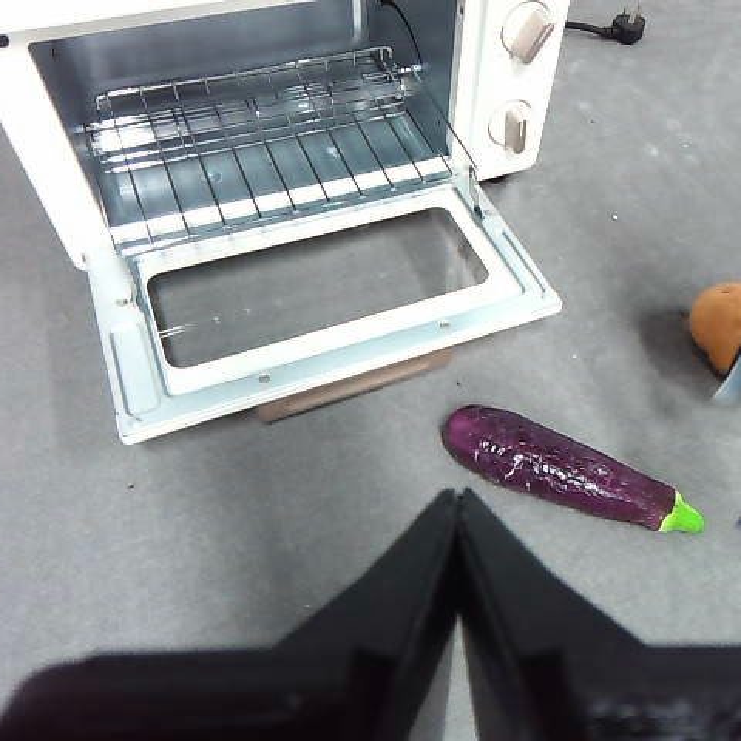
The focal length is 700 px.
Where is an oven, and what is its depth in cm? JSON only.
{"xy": [497, 62], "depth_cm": 49.1}
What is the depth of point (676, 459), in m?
0.48
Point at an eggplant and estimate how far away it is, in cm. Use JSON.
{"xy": [561, 466], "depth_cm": 43.5}
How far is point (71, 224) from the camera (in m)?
0.46
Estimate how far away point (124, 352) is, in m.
0.43
